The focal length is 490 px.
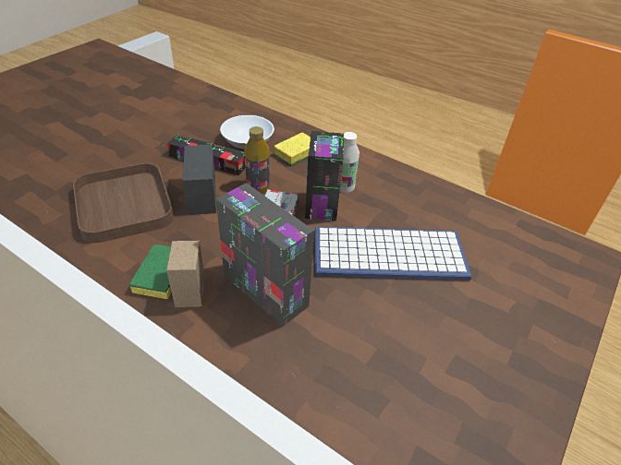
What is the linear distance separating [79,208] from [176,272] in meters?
0.377

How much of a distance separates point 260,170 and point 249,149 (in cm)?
5.2

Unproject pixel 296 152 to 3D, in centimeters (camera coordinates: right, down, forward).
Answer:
(-3.5, -19.4, 119.5)

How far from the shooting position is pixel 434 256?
97.8 cm

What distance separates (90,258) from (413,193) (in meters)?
0.709

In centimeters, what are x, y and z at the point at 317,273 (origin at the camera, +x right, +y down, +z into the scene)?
(1.3, 7.8, 93.8)

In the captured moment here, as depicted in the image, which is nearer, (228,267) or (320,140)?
(228,267)

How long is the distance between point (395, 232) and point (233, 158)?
0.418 metres

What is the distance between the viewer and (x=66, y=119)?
1.315 metres

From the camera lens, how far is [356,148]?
3.531ft

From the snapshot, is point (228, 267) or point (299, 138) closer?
point (228, 267)

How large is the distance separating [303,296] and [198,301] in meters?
0.187

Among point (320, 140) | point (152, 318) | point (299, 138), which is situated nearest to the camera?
point (152, 318)

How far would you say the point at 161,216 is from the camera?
1.046 meters

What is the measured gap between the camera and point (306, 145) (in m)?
1.220

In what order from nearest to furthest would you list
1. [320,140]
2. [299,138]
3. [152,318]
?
[152,318] → [320,140] → [299,138]

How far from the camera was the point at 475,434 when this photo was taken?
0.730 m

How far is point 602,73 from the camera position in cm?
187.1

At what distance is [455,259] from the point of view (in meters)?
0.971

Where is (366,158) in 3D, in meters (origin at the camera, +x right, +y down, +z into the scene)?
(0.142, -0.189, 1.246)

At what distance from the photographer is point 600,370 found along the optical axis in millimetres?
1745

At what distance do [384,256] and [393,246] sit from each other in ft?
0.101
